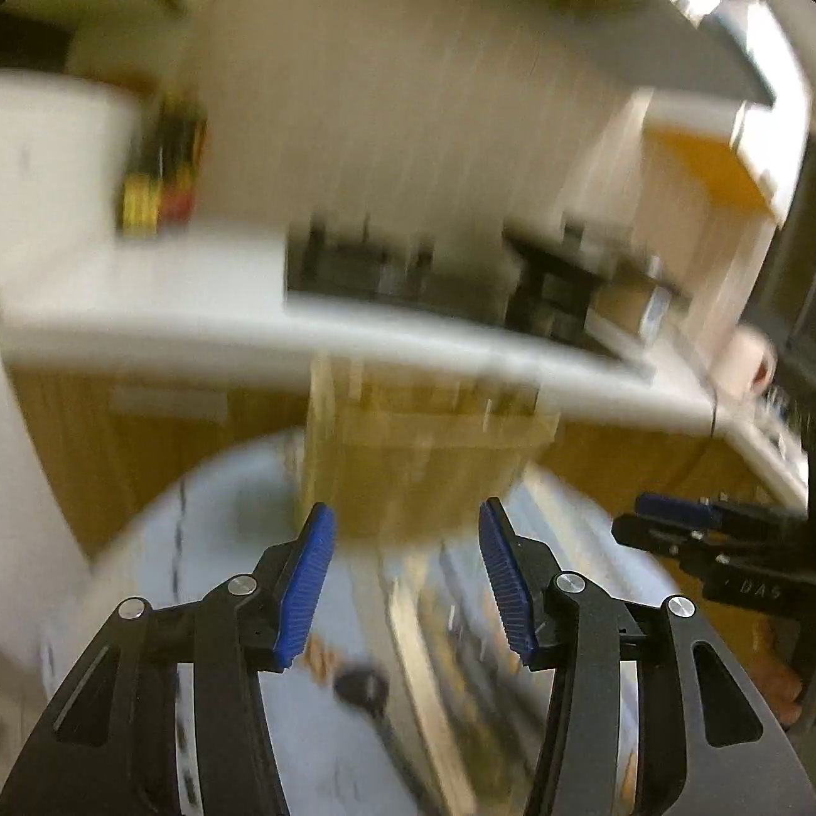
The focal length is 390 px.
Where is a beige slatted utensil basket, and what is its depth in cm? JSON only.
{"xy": [407, 451], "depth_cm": 24.9}
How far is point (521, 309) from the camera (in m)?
0.74
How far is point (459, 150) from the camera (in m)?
0.78
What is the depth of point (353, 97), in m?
0.64
